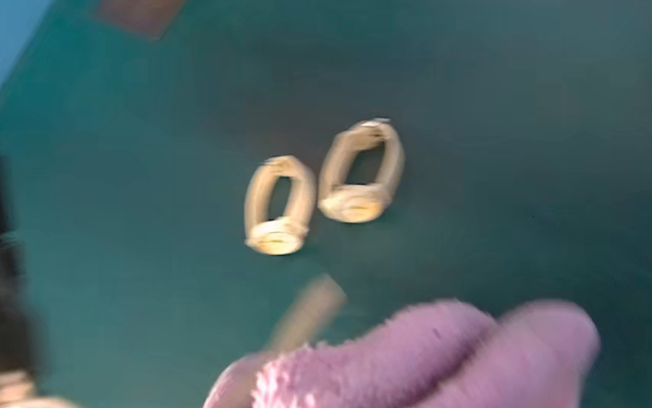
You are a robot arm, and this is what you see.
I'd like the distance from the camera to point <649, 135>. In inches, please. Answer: Somewhere near 12.3 in.
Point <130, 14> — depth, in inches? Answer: Around 22.5 in.
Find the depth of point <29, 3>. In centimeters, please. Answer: Roughly 64.6 cm.
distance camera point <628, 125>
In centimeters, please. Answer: Close to 31.8 cm.
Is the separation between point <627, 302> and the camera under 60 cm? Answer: yes
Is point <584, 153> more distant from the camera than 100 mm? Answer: yes
